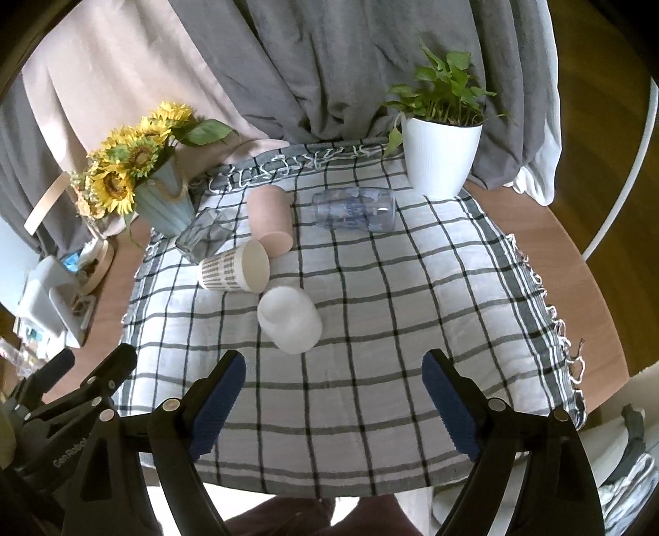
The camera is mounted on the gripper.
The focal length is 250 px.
Relative to the camera, the white cup at column 290, row 320 sits at a depth of 0.26m.
Point column 261, row 411 sits 0.26m from the camera.
The white cup at column 290, row 320 lies at a distance from point column 532, row 298 of about 0.33m.
The distance from the camera to point column 203, row 226 comes out to 0.39m.
Comparing how far point column 438, row 335 and point column 266, row 280 are from the camera, the nearer is point column 438, row 335.
Going straight from point column 252, row 345 to point column 261, row 411 covers 0.09m.
The distance between the lens and point column 268, row 188 is 0.38m.
The range from the camera to point column 532, row 298 is 0.28m.
